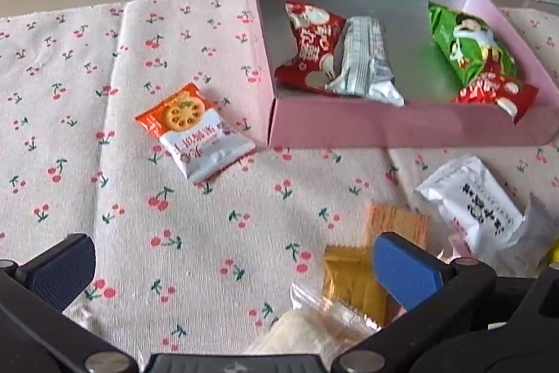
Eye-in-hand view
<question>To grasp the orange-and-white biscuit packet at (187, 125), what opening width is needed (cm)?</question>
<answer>4.3 cm</answer>
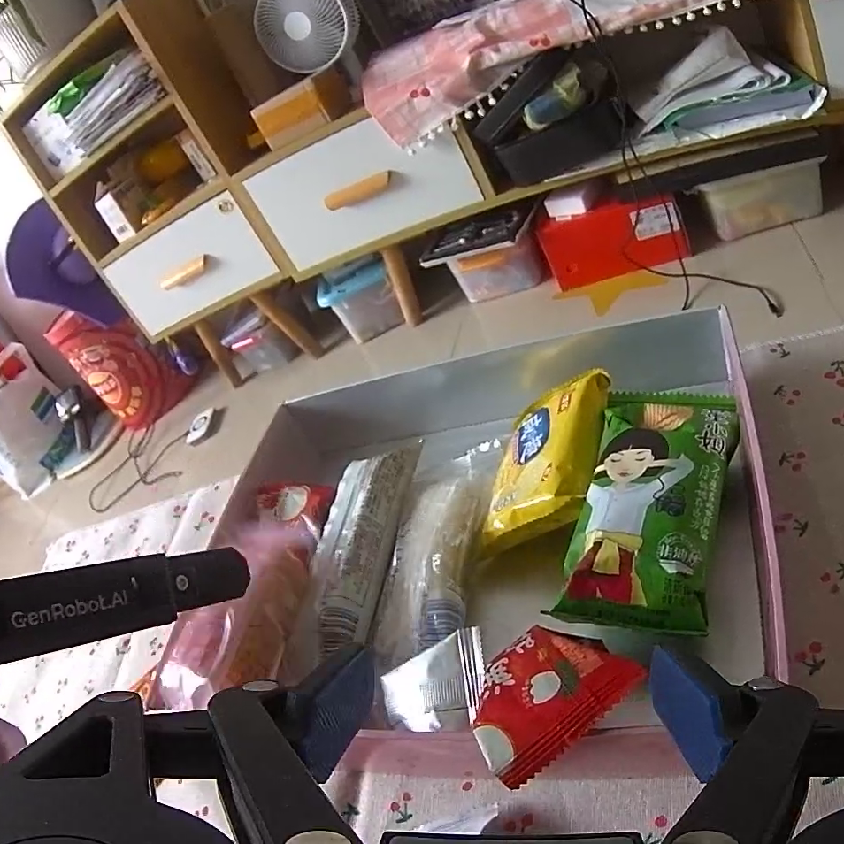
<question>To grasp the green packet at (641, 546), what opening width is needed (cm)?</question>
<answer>4.7 cm</answer>
